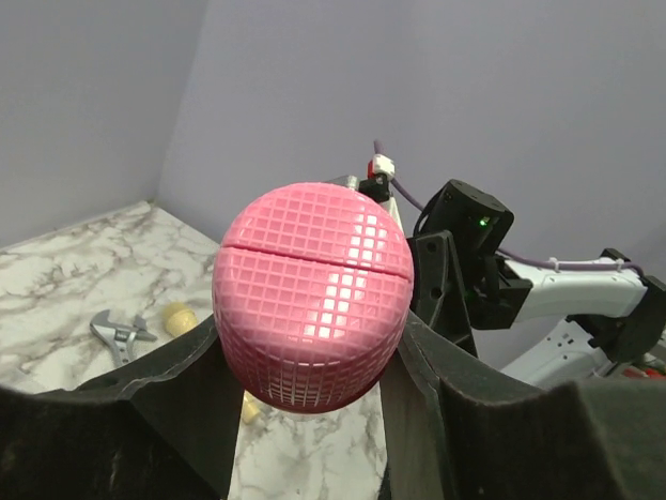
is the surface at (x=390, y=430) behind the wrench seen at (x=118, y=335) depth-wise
No
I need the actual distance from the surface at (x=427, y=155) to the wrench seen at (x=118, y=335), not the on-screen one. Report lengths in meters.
0.616 meters
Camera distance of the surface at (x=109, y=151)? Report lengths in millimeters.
806 millimeters
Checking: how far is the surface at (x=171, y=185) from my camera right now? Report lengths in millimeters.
1007 millimeters
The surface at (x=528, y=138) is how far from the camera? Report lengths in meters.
0.738 meters
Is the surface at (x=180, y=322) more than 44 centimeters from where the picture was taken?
Yes
